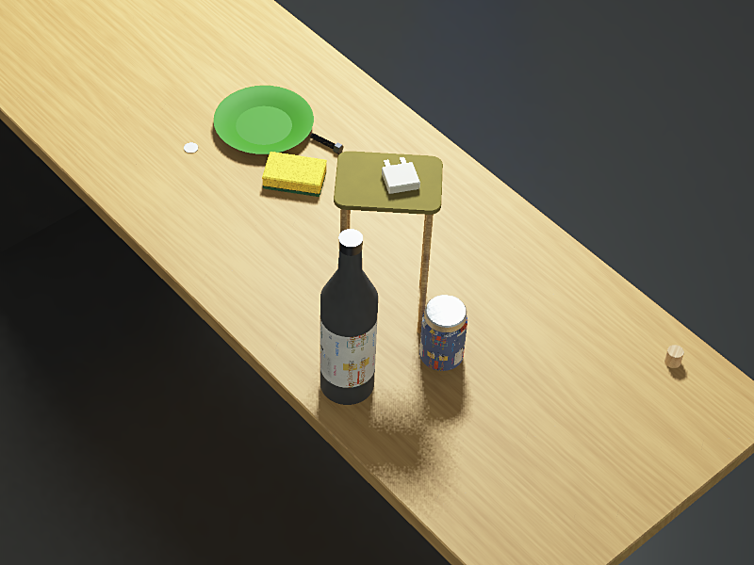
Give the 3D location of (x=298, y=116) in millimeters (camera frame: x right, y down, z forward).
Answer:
(-127, -269, 2470)

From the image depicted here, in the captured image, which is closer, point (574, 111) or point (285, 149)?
point (285, 149)

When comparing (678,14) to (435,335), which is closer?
(435,335)

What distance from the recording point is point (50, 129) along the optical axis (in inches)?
96.34

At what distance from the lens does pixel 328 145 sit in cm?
243.0

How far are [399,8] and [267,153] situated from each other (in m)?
1.331

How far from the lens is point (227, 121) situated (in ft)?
8.057

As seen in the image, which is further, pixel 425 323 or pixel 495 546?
pixel 425 323

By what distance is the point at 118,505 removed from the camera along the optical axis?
8.896 ft

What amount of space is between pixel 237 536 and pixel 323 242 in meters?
0.649

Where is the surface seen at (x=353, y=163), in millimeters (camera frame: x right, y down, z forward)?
(-31, -160, 2046)

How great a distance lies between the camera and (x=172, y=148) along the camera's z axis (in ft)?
7.964

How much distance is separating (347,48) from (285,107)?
108.3 centimetres

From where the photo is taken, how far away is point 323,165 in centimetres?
237.5

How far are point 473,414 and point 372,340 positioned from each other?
0.190 meters

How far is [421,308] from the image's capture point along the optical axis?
2.153 metres

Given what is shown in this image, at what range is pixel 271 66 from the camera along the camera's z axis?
2.562 meters
